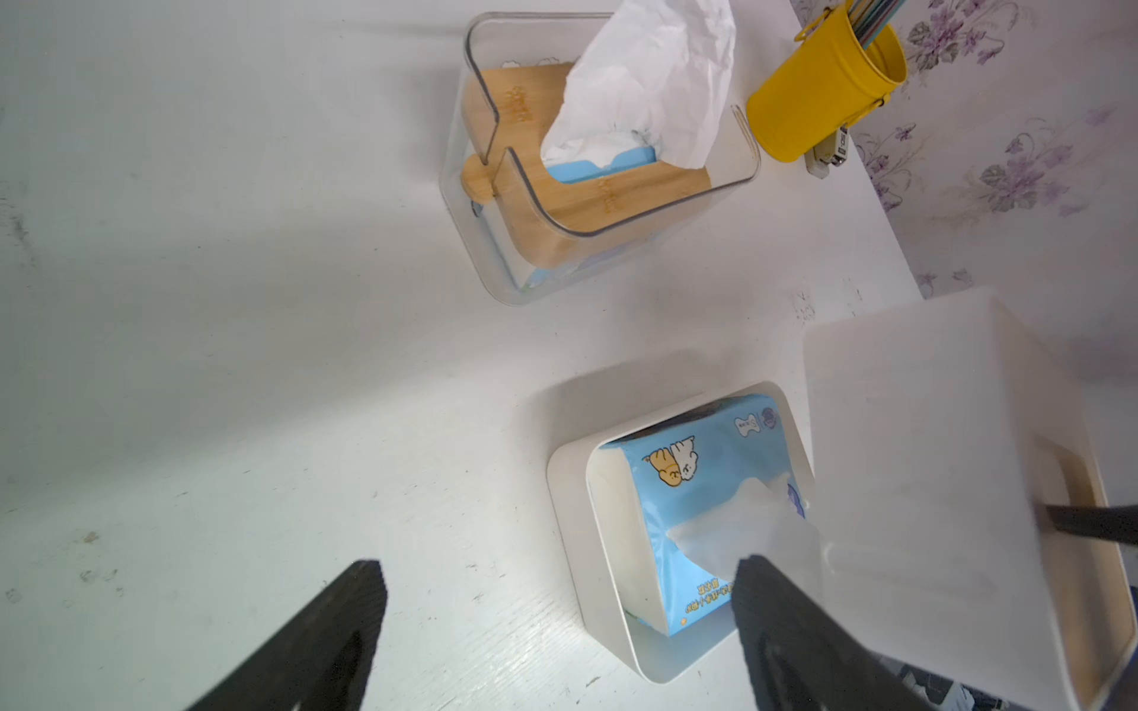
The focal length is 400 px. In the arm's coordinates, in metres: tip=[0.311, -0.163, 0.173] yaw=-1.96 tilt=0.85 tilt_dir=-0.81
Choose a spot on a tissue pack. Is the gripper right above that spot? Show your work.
Tissue pack: pixel (673, 472)
Going straight down, the gripper lands at: (448, 516)
Gap right in the picture ~ 0.115 m
Gap up in the picture ~ 0.023 m
Picture right, in the arm's axes = (cos(yaw), sin(yaw)) = (cos(-1.96), sin(-1.96)) = (-0.379, -0.925)
Picture up, in the arm's axes = (-sin(yaw), cos(yaw)) = (0.925, -0.379)
Move = gap right * picture right + gap up * picture up = 0.115 * (-0.379, -0.925) + 0.023 * (0.925, -0.379) = (-0.022, -0.115) m
Goal = tip + move = (0.311, -0.163) + (-0.022, -0.115) = (0.289, -0.278) m
Distance to move = sqrt((-0.022)**2 + (-0.115)**2) = 0.117 m
Lined up (within 0.02 m)? 0.117 >= 0.02, so no
